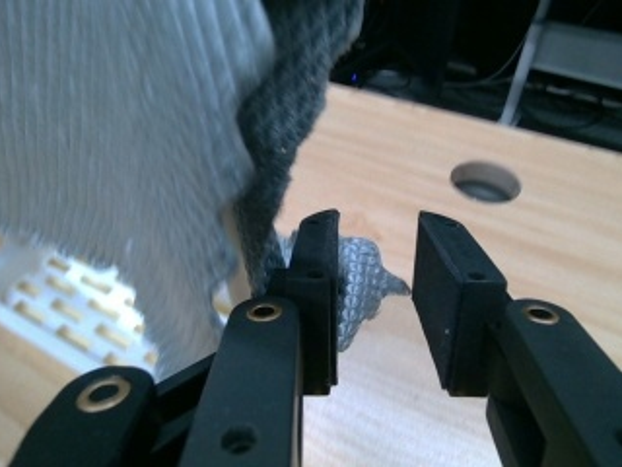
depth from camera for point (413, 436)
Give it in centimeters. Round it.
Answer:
roughly 17 cm
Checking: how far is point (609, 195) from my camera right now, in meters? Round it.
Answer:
roughly 0.28 m
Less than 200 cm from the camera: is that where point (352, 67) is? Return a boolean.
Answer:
true
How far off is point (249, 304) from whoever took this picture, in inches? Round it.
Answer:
roughly 3 in
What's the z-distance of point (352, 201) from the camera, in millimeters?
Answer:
roughly 285 mm
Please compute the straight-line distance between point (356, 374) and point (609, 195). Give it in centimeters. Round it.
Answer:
roughly 22 cm
